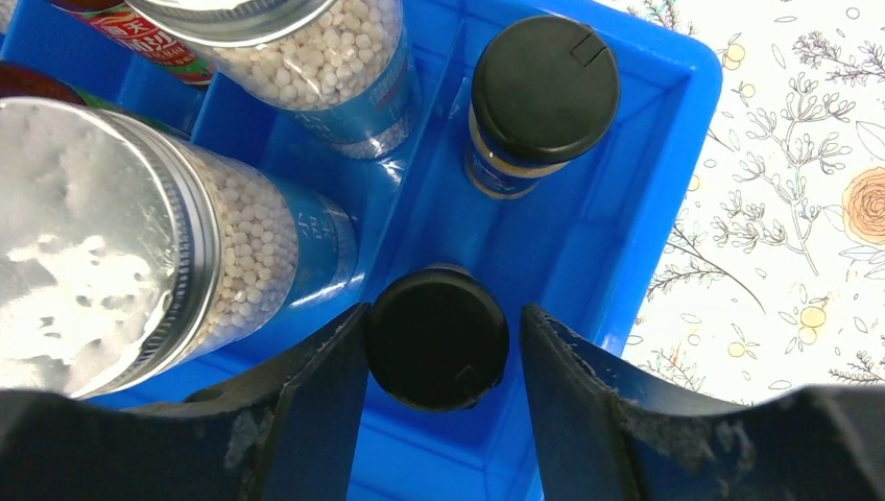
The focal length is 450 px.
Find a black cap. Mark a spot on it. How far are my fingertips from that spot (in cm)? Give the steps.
Where the fingertips would meet: at (444, 311), depth ≈ 14.9 cm
Black cap: at (545, 75), depth ≈ 12.2 cm
Ahead = object depth − fingertip depth = 12.2 − 14.9 = -2.7 cm
Right of the fingertips ≈ 2.8 cm
Down from the fingertips ≈ -6.7 cm
Total distance = √(ahead² + right² + down²) = √((-2.7)² + 2.8² + (-6.7)²) = 7.7 cm
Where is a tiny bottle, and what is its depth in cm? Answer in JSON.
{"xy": [154, 41], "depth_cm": 16.8}
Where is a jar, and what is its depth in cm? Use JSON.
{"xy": [164, 244], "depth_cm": 8.0}
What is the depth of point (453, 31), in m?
0.175
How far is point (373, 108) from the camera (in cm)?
15.7
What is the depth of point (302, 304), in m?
0.175
